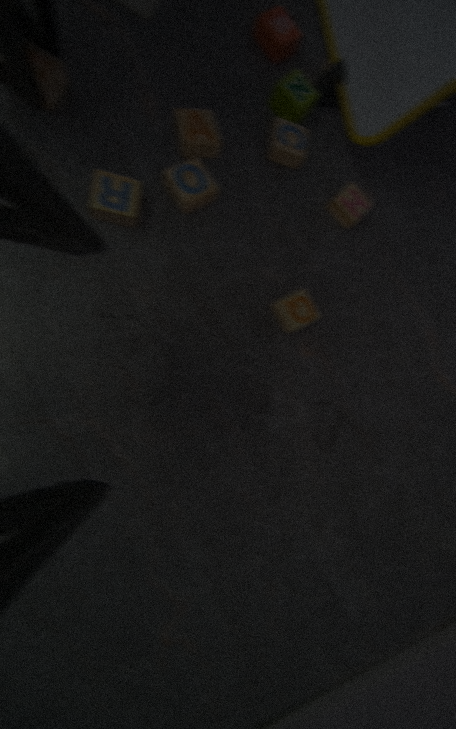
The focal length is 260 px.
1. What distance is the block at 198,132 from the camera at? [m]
0.21 m
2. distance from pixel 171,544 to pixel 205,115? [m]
0.35 m
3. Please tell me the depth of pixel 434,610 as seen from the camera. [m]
0.28 m
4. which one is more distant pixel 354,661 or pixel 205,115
pixel 354,661
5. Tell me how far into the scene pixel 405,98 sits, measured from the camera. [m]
0.21 m
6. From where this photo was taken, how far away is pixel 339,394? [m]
0.25 m
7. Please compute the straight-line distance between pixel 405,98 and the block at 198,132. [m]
0.16 m
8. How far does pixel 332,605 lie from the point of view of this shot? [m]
0.24 m
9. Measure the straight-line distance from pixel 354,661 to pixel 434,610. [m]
0.10 m
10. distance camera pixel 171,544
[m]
0.20 m
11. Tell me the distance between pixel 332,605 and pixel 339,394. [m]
0.20 m
